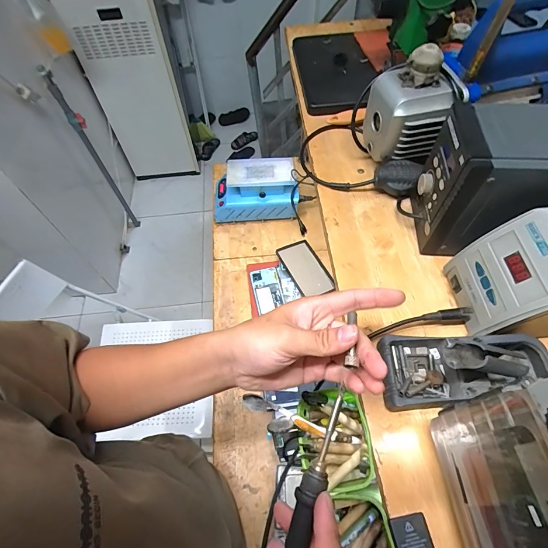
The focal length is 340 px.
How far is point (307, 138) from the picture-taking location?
1.954 ft

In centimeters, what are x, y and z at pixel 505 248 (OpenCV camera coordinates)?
(25.2, -2.8, 36.6)

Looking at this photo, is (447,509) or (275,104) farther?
(275,104)

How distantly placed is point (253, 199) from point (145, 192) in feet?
4.053

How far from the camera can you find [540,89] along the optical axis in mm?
452

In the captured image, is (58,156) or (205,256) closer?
(58,156)

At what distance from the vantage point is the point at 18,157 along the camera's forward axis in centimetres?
137.9

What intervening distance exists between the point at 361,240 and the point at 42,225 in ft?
3.729

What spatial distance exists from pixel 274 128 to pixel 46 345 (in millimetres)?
1691

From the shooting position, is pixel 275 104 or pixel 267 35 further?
pixel 275 104

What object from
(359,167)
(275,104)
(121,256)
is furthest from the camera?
(275,104)

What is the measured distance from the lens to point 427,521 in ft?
1.038

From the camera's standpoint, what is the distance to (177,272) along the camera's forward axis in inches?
66.53

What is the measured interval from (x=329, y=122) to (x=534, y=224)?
37.5 cm

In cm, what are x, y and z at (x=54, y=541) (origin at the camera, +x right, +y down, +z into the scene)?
(-13.0, 15.8, 19.8)

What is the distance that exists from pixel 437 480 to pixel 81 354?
0.399m

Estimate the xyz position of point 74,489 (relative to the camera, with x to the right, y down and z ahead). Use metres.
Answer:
(-0.138, 0.149, 0.232)

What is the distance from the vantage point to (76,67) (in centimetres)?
128.5

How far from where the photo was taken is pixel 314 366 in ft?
1.032

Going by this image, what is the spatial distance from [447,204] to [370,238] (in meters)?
0.123

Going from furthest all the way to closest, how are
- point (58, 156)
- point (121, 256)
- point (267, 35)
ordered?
point (121, 256), point (58, 156), point (267, 35)

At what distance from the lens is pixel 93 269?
146.1 cm

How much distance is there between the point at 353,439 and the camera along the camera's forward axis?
42.6 cm
